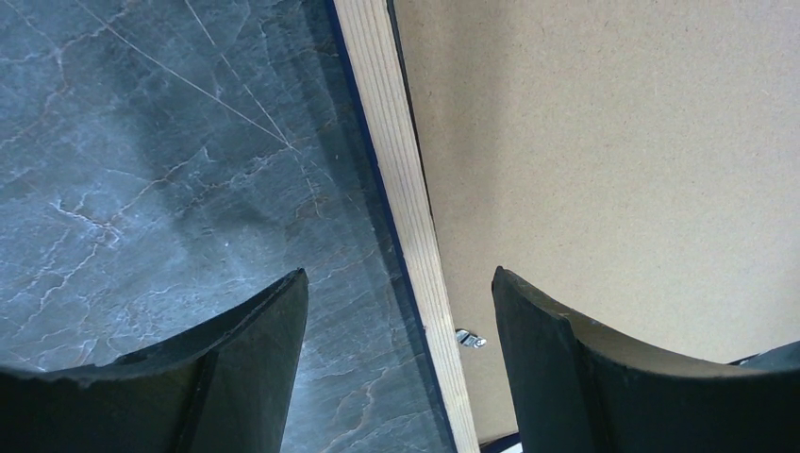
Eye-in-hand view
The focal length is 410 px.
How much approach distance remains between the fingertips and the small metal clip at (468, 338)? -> Approx. 1.4cm.
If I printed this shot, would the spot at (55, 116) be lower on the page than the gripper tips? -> No.
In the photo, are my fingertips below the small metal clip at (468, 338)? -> No.
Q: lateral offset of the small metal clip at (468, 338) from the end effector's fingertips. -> Right 3.5cm.
